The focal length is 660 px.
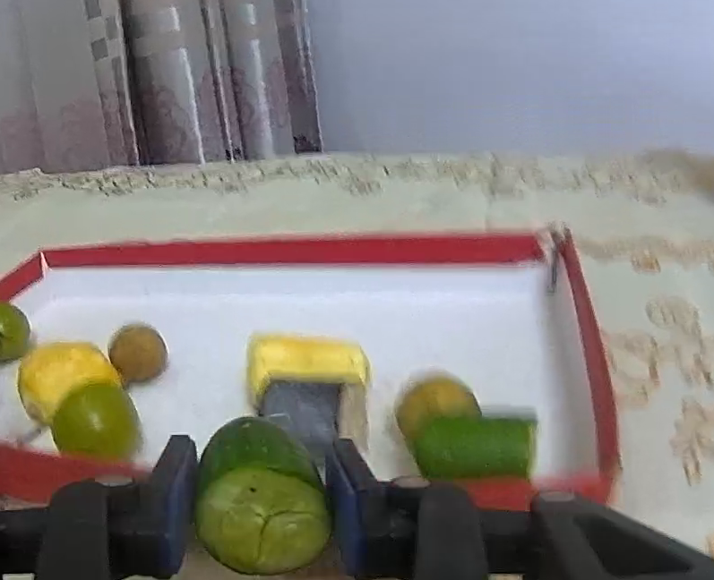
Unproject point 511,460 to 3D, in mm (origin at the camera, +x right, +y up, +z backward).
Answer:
(48, -51, -195)

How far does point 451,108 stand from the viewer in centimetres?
121.7

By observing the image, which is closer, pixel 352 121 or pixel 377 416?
pixel 377 416

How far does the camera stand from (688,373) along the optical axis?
282 mm

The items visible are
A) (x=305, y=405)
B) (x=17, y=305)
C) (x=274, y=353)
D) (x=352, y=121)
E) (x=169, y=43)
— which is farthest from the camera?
(x=352, y=121)

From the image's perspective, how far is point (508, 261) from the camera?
34.6 centimetres

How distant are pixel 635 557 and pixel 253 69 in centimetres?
118.2

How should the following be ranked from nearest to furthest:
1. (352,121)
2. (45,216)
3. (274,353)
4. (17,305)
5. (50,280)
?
(274,353) → (17,305) → (50,280) → (45,216) → (352,121)

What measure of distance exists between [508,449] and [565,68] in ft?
3.31

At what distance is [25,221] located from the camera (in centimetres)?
55.8

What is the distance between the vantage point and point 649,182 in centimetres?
53.5

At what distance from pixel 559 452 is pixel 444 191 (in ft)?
1.07

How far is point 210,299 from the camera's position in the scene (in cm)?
37.4

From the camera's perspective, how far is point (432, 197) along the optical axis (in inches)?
20.56

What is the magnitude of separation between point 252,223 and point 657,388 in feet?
1.06

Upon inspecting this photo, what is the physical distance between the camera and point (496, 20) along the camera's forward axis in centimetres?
109.7

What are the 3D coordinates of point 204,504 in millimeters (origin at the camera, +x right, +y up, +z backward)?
(-26, -38, -112)

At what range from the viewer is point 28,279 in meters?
0.38

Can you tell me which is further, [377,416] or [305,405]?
[377,416]

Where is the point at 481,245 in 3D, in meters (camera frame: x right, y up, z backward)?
(0.065, 0.023, -0.344)

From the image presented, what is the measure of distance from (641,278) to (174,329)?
10.68 inches

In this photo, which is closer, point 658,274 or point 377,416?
point 377,416

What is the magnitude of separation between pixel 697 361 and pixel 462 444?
0.529ft
